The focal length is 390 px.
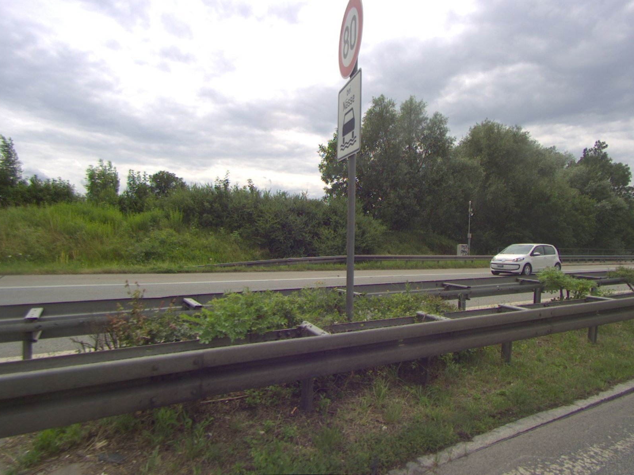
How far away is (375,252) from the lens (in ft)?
86.3

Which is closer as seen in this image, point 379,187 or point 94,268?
point 94,268

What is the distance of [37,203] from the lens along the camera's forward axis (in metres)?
20.5

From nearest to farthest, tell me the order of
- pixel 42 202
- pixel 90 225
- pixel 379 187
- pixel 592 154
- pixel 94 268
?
pixel 94 268 → pixel 90 225 → pixel 42 202 → pixel 379 187 → pixel 592 154

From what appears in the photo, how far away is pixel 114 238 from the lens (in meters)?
18.8

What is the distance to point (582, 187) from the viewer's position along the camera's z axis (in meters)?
50.3

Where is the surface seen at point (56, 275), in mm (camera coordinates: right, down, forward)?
(-8257, 1155, 12134)

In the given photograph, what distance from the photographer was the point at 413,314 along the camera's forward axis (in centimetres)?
383

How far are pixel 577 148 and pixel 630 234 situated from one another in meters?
16.3

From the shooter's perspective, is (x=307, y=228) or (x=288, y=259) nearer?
(x=288, y=259)

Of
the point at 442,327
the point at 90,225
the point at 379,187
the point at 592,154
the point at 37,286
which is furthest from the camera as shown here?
the point at 592,154

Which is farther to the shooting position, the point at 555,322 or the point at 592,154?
the point at 592,154

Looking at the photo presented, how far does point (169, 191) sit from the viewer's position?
24.3 metres

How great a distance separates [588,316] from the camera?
15.9 feet

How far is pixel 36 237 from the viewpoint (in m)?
17.2

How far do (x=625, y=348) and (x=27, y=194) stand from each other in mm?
25250

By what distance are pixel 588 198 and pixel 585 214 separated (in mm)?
2410

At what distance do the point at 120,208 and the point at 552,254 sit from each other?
2286 cm

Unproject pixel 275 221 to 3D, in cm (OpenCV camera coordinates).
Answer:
(-250, -90, 2313)

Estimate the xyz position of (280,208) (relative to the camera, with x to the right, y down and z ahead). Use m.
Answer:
(-2.20, -1.65, 23.45)

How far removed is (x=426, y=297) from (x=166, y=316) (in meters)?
3.09

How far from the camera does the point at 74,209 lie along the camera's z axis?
19.6 m

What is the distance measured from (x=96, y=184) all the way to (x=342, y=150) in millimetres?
24060
